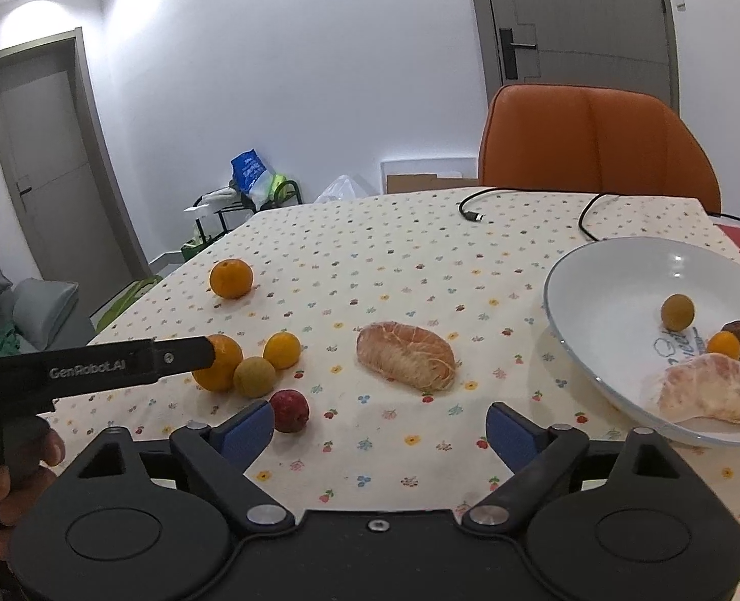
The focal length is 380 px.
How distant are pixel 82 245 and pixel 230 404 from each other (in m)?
2.65

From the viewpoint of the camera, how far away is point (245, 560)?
0.04 meters

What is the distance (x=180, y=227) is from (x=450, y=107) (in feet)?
6.29

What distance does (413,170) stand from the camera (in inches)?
65.85

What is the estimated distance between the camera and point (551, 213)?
0.40m

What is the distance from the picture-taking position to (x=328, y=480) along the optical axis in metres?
0.17

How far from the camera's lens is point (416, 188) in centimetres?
167.4

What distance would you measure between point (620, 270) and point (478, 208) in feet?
0.76

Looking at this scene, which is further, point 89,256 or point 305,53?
point 89,256

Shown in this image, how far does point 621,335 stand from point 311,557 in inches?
9.39

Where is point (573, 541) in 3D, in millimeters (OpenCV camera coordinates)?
(31, 37, 44)

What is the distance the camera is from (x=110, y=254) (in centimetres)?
227.4

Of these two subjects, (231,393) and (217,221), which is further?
(217,221)

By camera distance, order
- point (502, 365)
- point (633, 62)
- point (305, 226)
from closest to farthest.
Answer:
point (502, 365), point (305, 226), point (633, 62)

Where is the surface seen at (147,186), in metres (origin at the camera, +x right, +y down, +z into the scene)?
(-1.580, -0.823, 2.271)

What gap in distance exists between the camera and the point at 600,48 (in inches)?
42.60

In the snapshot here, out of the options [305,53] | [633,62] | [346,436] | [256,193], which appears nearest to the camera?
[346,436]

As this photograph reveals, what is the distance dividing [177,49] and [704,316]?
249.2cm

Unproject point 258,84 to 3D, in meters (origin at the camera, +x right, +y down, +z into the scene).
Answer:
(-0.575, -1.119, 1.669)

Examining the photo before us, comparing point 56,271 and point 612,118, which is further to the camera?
point 56,271

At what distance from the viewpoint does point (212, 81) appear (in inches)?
67.68

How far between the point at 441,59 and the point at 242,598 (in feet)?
5.72

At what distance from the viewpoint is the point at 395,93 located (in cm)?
151.9
